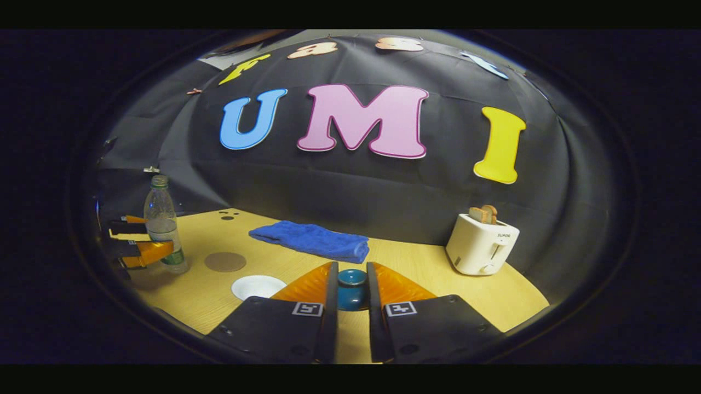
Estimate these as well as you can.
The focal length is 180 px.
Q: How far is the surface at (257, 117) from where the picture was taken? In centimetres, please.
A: 56.1 centimetres.
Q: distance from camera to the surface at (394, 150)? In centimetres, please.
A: 48.9 centimetres.
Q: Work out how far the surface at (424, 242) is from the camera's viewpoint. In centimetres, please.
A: 55.7 centimetres.
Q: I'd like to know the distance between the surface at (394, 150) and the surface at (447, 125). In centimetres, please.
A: 20.7 centimetres.
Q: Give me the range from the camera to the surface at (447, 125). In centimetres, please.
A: 44.0 centimetres.
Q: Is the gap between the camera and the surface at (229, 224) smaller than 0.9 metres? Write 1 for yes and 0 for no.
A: 1
